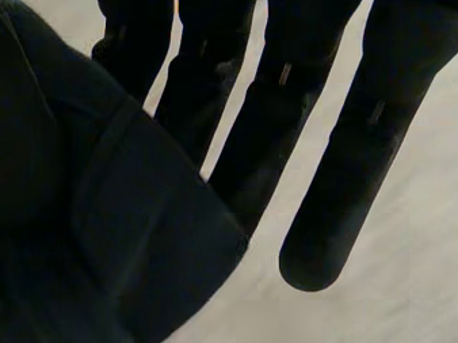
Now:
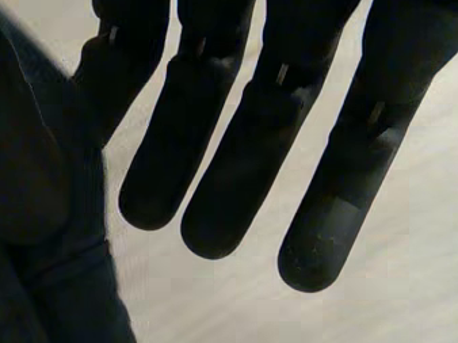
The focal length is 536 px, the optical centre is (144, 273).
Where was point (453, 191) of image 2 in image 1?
out of view
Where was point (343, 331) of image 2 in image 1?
[413, 248]
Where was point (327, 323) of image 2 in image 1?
[395, 244]
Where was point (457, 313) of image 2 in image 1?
out of view
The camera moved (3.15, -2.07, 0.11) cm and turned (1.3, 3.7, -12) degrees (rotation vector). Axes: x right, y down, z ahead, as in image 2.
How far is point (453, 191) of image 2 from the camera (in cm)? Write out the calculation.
Same point in image 1: out of view, so can't triangulate
Estimated depth ≈ 65.6 cm
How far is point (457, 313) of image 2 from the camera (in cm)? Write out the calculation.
Same point in image 1: out of view, so can't triangulate
Estimated depth ≈ 61.3 cm
